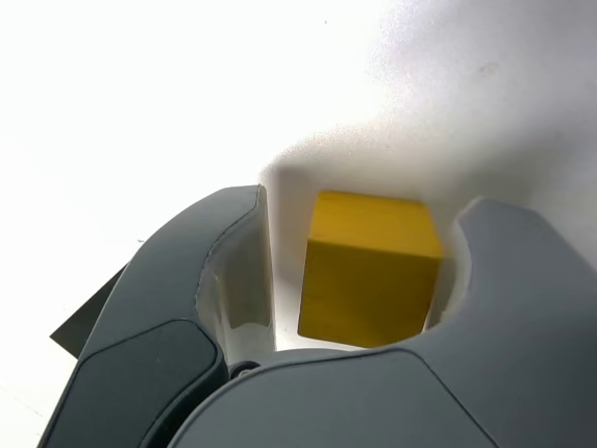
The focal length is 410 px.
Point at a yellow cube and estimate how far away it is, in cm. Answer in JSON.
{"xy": [373, 257], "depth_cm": 12.3}
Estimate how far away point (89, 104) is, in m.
0.162
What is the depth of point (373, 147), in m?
0.147
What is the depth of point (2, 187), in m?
0.192
